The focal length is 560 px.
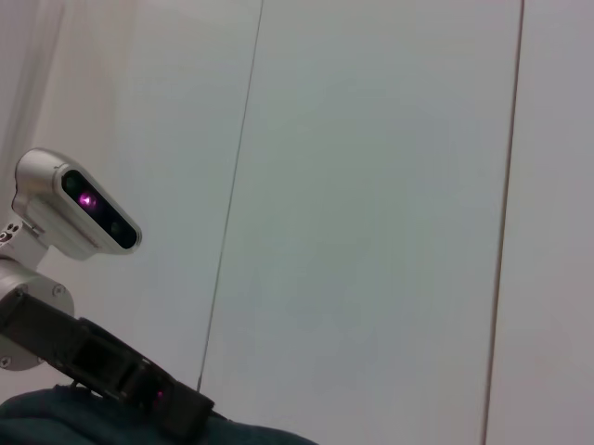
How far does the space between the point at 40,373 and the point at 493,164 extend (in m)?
0.791

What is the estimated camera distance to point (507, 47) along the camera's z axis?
0.511 m

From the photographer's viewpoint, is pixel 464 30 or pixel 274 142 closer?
pixel 464 30

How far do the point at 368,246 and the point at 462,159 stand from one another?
0.410ft

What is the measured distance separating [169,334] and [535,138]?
511mm

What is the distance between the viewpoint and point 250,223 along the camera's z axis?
0.689 meters

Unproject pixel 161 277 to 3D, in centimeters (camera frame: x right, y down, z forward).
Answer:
(-19.6, 7.4, 78.0)

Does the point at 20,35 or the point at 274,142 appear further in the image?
the point at 20,35

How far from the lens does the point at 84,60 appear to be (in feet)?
3.340

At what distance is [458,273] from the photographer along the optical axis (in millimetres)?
504

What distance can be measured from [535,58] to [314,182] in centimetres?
25.4

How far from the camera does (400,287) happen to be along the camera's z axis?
539 mm

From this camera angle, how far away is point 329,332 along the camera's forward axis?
58.6 cm

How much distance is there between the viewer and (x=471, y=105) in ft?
1.719

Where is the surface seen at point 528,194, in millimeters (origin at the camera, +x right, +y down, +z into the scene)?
(189, -25, 476)

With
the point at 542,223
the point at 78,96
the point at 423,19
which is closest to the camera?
the point at 542,223

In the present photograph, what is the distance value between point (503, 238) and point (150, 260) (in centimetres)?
50.4

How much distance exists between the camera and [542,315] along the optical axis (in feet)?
1.484

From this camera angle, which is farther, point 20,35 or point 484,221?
point 20,35

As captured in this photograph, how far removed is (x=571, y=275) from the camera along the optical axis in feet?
1.456

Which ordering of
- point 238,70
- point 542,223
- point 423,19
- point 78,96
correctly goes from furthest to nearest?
point 78,96, point 238,70, point 423,19, point 542,223

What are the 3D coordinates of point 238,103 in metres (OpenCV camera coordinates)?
(-0.084, -0.159, 0.738)

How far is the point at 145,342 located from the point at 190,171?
244 millimetres
